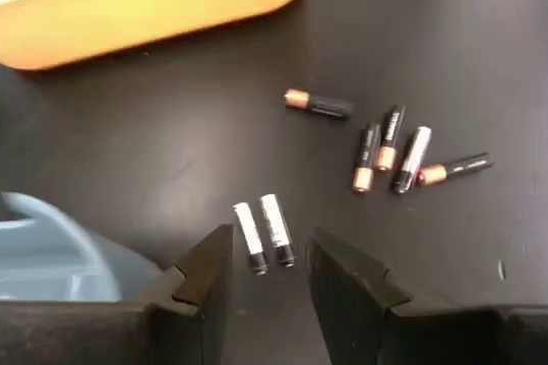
So in this shot, is the black-and-copper Duracell battery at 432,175 right or left of the orange plastic bin at 35,34?
right
In the wrist camera image, which vertical direction is the black-and-copper Duracell battery from the orange plastic bin at 35,34? Reply with down or up.
down
